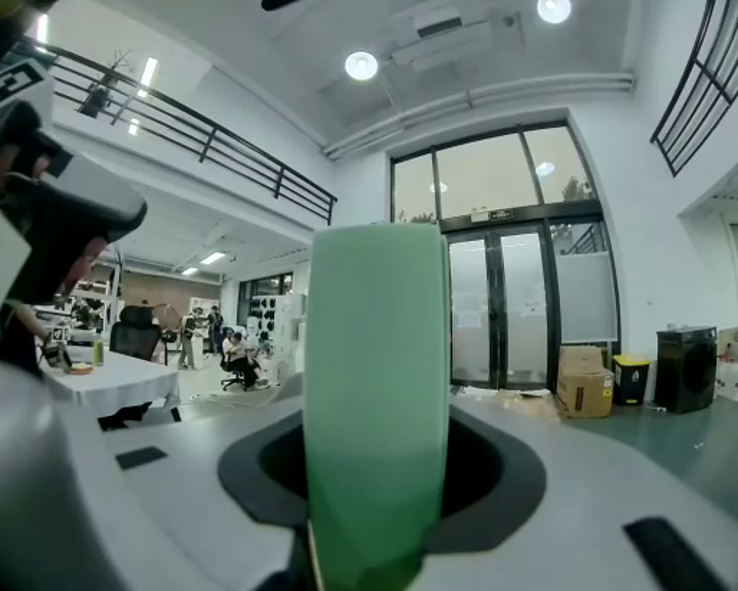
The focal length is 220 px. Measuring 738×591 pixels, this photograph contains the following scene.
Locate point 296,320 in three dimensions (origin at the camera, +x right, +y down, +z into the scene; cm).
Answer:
(-130.3, 45.1, 381.3)

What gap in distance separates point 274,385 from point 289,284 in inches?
95.24

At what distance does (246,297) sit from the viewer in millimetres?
6421

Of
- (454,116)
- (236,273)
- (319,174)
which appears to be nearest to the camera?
(454,116)

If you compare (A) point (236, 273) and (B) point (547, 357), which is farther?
(A) point (236, 273)

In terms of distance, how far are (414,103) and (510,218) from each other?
299.3cm

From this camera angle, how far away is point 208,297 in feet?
21.488

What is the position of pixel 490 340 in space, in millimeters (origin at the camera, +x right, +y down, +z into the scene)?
(1648, 631, 2658)

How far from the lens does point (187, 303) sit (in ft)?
19.603

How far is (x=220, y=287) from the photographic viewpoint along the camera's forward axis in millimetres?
6891

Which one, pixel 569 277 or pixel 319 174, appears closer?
pixel 569 277

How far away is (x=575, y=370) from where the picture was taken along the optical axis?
1618 millimetres

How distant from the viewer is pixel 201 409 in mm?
2220

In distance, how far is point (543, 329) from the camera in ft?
7.502

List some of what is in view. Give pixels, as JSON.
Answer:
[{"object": "folder", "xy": [376, 388]}]

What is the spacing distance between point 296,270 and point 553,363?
4910 millimetres

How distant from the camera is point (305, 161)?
12.063 ft

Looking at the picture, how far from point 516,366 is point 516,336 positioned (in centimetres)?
40.8
